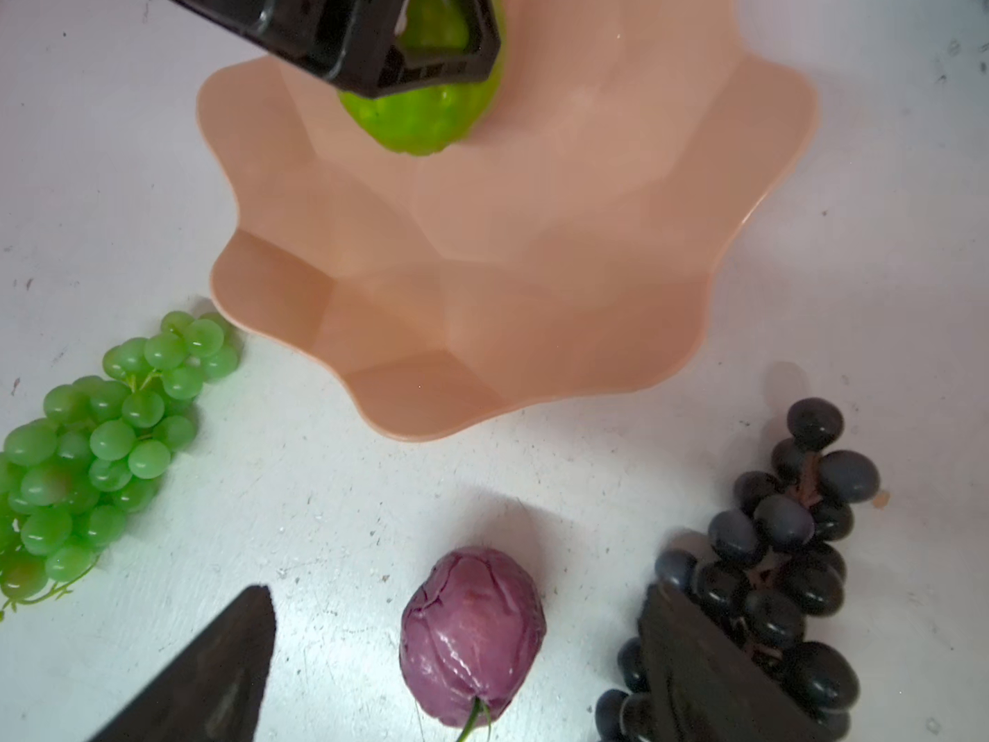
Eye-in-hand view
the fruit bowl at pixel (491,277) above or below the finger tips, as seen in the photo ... above
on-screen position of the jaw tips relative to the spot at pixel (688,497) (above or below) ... below
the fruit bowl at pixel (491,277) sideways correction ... 0.019 m right
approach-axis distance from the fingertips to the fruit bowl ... 0.163 m
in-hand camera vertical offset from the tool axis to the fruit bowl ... 0.009 m up
